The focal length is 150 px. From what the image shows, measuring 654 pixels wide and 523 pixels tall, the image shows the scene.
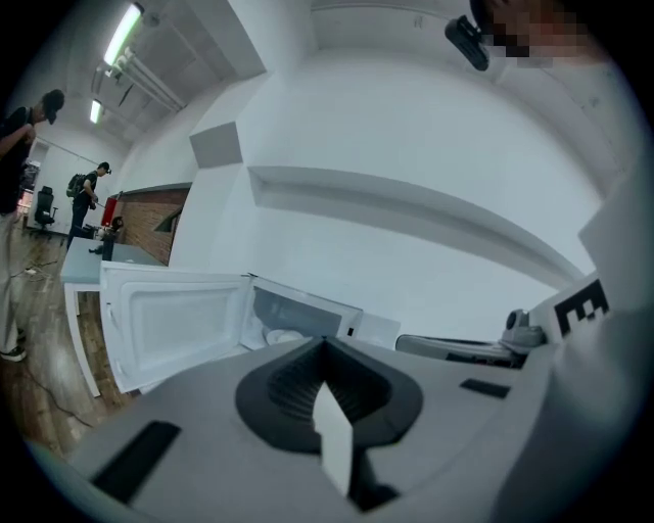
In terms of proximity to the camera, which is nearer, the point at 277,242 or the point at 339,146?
the point at 339,146

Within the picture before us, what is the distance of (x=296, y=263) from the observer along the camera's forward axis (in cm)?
71.9

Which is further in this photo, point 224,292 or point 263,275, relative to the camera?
point 263,275

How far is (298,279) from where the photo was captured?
0.709 m

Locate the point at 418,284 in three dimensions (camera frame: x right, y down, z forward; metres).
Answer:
(0.406, 0.103, 0.621)

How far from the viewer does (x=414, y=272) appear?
2.064 ft

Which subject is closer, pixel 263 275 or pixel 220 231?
pixel 220 231

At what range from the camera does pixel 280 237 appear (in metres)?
0.746

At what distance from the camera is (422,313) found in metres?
0.604

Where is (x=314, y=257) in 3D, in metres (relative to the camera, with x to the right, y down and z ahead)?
(-0.058, -0.016, 0.707)

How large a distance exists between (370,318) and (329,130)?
78.9 cm

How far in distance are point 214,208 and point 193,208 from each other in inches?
7.40

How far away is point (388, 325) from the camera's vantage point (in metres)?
0.330

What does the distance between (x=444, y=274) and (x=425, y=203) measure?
333 millimetres

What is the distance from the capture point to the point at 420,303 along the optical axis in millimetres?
611

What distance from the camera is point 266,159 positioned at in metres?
0.628

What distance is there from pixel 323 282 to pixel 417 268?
42.8 centimetres

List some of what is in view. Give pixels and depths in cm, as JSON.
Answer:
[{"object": "plate", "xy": [281, 336], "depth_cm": 45.3}]
